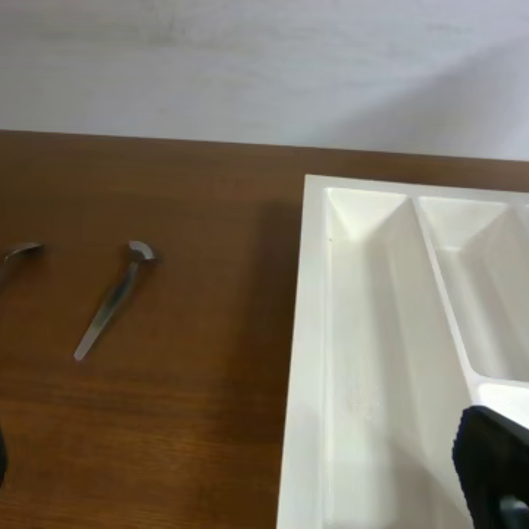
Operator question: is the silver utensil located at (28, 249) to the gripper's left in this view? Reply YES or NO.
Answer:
YES
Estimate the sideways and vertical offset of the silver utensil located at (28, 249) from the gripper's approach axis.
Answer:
18.1 cm to the left, 9.8 cm down
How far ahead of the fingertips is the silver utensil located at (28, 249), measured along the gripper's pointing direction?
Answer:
31.0 cm
